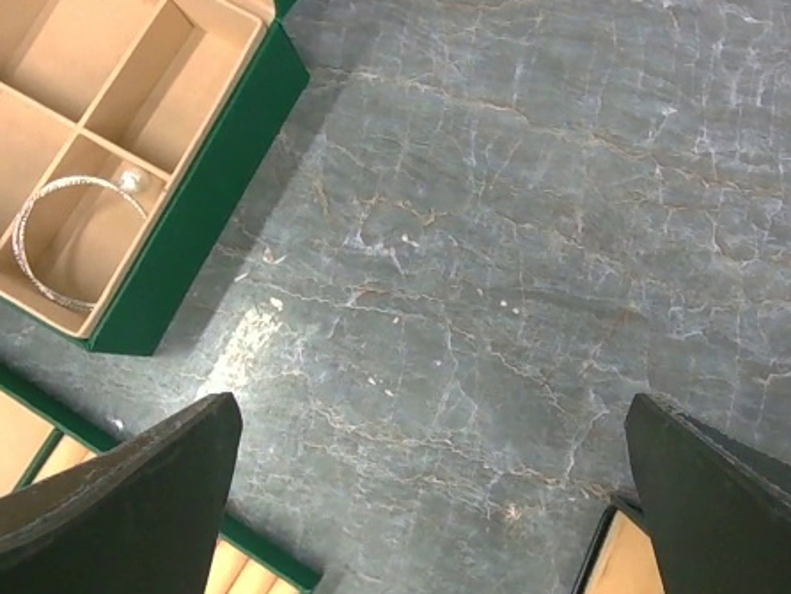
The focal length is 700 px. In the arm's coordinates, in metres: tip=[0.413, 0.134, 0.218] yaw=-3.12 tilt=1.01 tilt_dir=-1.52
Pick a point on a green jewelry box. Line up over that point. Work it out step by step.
Green jewelry box: pixel (71, 31)
Going straight down, the gripper lands at: (454, 414)
Offset right in the picture ≈ -0.207 m
Offset up in the picture ≈ 0.210 m
Picture right, in the arm's axes = (cos(yaw), sin(yaw)) = (cos(-3.12), sin(-3.12)) = (-1.000, -0.022)
Picture up, in the arm's axes = (-sin(yaw), cos(yaw)) = (0.022, -1.000)
Move = offset right × picture right + offset up × picture up = -0.207 × (-1.000, -0.022) + 0.210 × (0.022, -1.000) = (0.212, -0.205) m
Target = tip + move = (0.413, 0.134) + (0.212, -0.205) = (0.625, -0.071) m
Length of the move = √(0.212² + (-0.205)²) = 0.295 m
Lined up before the move (within 0.02 m)? 0.295 ≥ 0.02, so no
